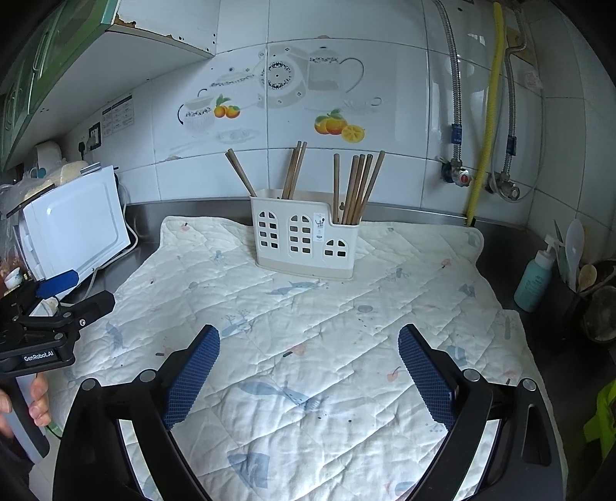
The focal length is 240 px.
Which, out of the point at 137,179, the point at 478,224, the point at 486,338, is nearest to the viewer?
the point at 486,338

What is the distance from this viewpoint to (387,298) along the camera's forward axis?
37.9 cm

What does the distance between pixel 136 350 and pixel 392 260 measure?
19.59 inches

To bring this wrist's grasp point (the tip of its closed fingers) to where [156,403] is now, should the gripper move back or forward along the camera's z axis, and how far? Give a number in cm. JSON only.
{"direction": "back", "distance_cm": 7.4}

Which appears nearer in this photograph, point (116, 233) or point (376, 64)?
point (376, 64)

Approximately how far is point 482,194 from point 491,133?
0.145m

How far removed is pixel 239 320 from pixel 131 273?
36.3cm

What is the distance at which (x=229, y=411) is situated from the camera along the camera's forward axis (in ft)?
0.684

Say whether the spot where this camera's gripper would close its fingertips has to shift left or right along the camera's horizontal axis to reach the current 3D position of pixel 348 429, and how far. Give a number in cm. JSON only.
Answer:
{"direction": "right", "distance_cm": 4.0}

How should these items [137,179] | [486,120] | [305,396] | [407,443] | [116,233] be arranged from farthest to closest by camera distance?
[137,179] → [116,233] → [486,120] → [305,396] → [407,443]

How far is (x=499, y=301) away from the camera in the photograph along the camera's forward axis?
0.356 meters

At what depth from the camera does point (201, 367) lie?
0.287 ft

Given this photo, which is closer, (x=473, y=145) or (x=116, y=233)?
(x=473, y=145)

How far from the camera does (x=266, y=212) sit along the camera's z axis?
0.401m

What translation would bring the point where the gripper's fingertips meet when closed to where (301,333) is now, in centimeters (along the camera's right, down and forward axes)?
(-0.9, 6.1, 18.6)

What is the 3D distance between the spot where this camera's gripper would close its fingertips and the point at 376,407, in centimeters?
16.4

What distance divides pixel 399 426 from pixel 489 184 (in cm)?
49.5

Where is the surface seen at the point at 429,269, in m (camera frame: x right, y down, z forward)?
(0.254, 0.016, 0.450)

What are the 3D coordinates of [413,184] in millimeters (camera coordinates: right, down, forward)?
(220, -162, 439)

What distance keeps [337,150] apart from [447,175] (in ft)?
0.772

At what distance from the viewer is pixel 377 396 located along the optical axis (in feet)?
0.740

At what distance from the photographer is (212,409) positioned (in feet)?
0.681

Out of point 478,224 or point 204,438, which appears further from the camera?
point 478,224

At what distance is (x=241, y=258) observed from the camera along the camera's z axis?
1.614 feet

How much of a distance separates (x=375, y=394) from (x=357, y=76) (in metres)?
0.522

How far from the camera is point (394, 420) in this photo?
19.7cm

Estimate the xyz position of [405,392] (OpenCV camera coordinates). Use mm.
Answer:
(112, 149, 225)
